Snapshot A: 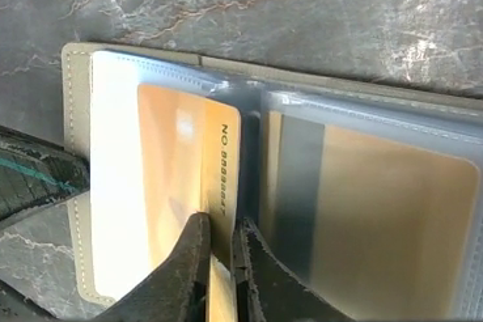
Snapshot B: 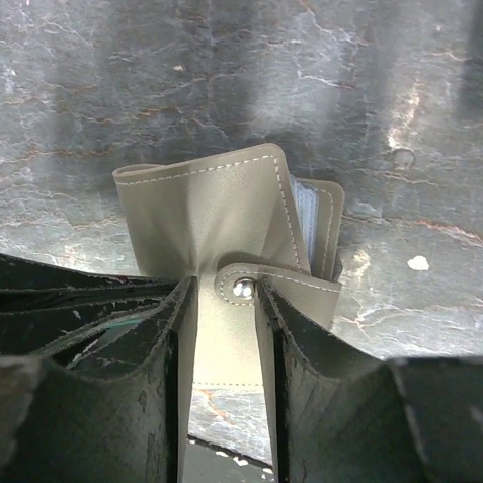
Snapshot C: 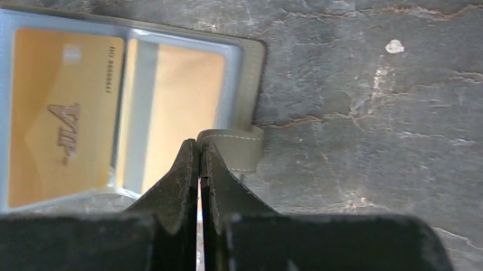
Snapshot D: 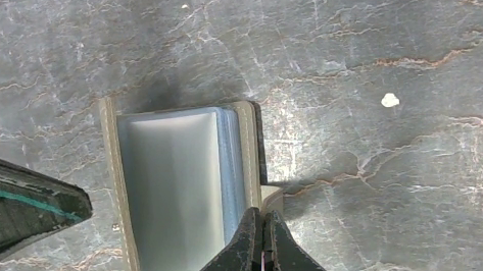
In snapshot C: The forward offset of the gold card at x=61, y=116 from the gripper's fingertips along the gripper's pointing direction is 27 millimetres.
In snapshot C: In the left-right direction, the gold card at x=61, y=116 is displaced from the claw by 68 millimetres to the left.
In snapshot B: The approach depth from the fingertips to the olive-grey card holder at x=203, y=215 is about 15 millimetres.
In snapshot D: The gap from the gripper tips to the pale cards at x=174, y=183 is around 71 millimetres.
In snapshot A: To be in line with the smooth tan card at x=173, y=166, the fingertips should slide 15 millimetres to the left.
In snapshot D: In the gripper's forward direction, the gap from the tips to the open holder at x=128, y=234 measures 32 millimetres.
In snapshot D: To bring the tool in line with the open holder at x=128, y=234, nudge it left.
